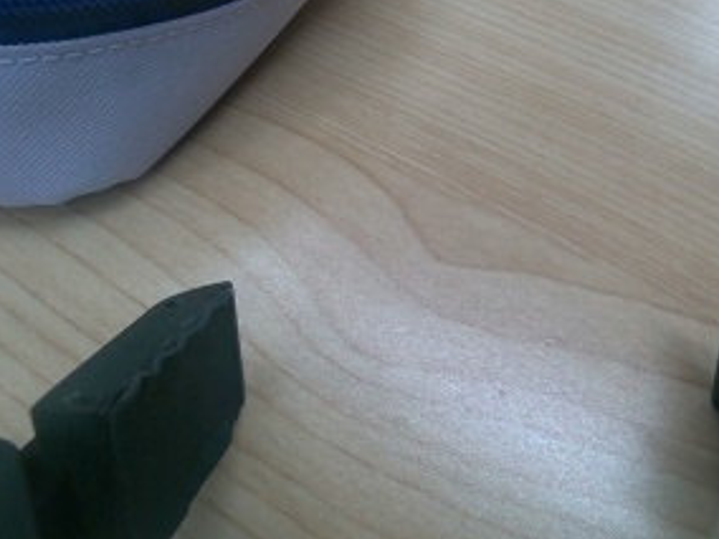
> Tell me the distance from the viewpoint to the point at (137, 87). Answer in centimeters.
Looks like 11.1 centimeters.
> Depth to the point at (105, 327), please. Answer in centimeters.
The depth is 11.3 centimeters.
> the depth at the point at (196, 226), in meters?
About 0.122 meters.
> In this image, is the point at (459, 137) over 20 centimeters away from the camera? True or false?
false
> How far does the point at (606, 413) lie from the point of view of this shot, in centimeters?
Depth: 9.3 centimeters.
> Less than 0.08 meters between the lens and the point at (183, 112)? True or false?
false
